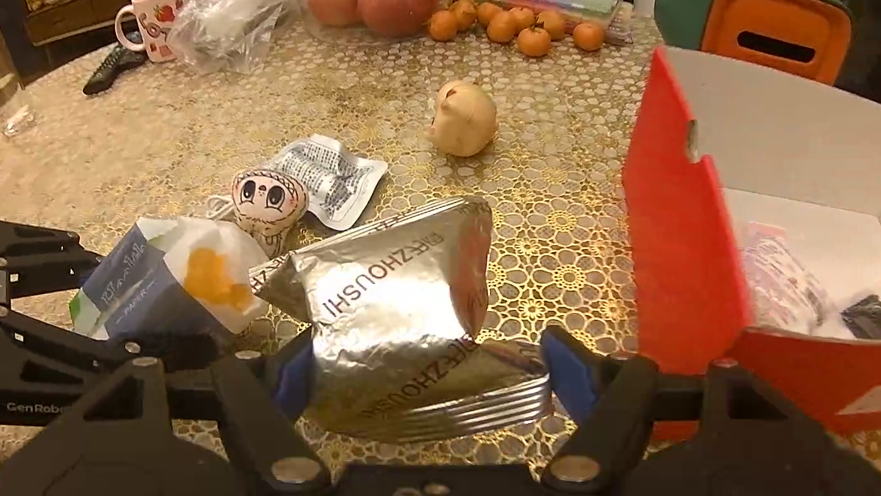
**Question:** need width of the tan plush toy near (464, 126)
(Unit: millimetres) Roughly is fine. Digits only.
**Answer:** 45

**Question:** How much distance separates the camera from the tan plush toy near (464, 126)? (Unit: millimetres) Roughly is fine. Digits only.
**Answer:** 325

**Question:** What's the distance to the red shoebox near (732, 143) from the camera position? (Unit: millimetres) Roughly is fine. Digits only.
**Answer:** 295

